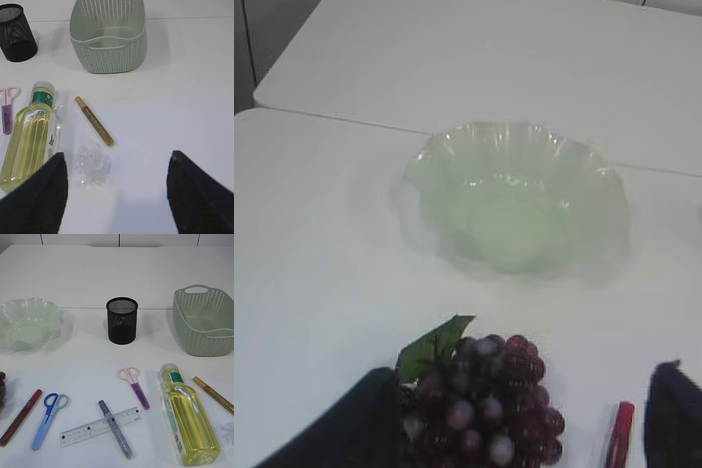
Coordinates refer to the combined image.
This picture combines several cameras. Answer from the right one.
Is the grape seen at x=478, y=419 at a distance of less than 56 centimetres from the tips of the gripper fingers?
Yes.

